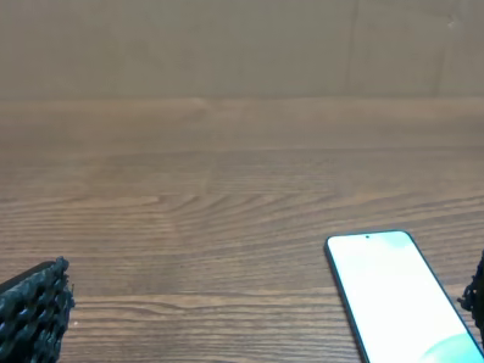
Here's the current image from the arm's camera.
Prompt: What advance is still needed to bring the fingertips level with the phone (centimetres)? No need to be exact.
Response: about 11 cm

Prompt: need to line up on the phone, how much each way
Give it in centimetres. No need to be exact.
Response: 10 cm to the right, then 15 cm down

